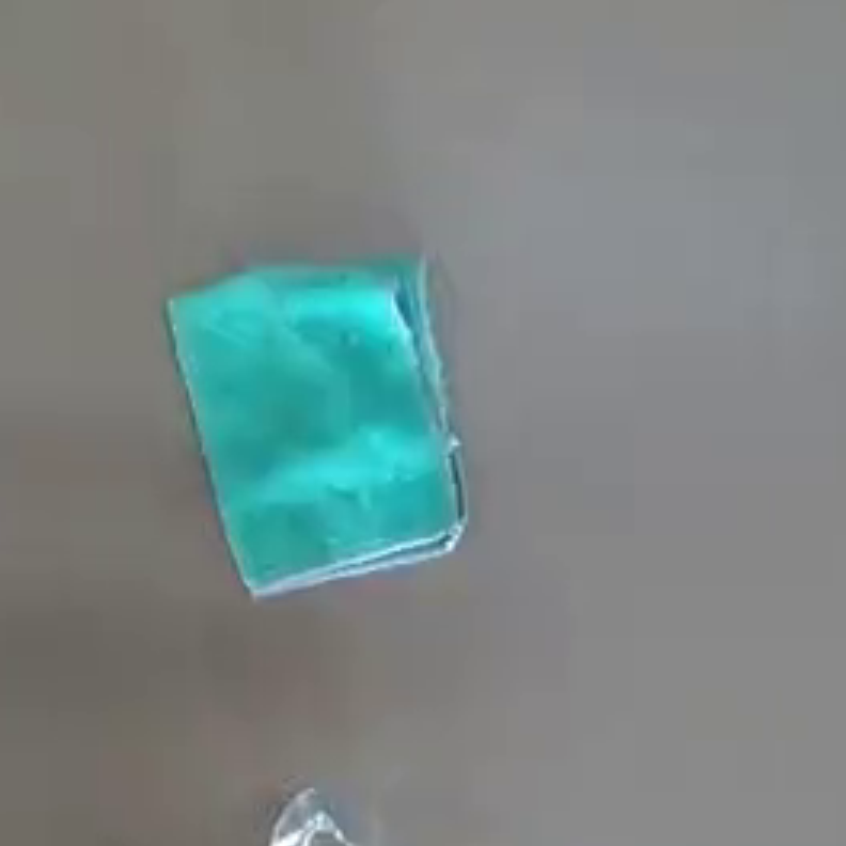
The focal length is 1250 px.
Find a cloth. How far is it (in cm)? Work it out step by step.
Pixel: (322, 424)
Edge pixels: (289, 265), (362, 571)
Size in the image = √((362 - 289)² + (571 - 265)²) = 315 px
True size ≈ 14.7 cm
Distance = focal length × true size / size in the image = 1250 × 14.7 / 315 = 58.3 cm
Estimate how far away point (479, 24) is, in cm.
56.7
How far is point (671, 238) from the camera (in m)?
0.582
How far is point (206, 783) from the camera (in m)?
0.622
